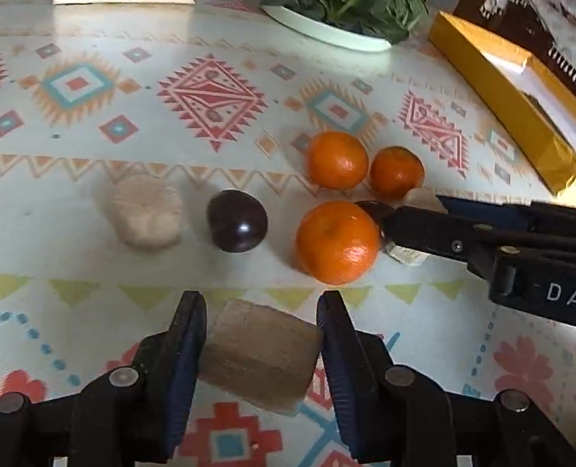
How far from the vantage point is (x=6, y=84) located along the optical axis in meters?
0.191

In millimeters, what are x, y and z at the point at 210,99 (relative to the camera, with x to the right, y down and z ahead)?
(-49, -86, 236)

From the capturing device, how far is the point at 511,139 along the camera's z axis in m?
0.350

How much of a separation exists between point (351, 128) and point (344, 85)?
61 mm

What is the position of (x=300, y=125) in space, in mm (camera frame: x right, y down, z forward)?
(8, -70, 246)

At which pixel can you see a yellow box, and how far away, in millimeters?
(517, 103), 334 millimeters

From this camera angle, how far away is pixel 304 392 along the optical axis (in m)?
0.102

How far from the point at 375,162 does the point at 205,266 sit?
112 mm

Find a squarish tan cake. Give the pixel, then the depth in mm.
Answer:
(264, 360), 102 mm

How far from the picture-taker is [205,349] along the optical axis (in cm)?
10.5

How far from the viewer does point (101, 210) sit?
6.45 inches

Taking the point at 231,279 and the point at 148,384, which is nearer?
the point at 148,384

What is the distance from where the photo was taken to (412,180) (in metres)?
0.210

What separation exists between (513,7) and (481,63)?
59.27 inches

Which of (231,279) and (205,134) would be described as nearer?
(231,279)

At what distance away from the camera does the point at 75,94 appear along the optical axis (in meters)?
0.204

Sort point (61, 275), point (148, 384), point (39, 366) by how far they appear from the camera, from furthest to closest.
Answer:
point (61, 275) → point (39, 366) → point (148, 384)

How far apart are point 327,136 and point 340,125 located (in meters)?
0.064

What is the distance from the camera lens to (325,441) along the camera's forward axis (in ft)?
0.439
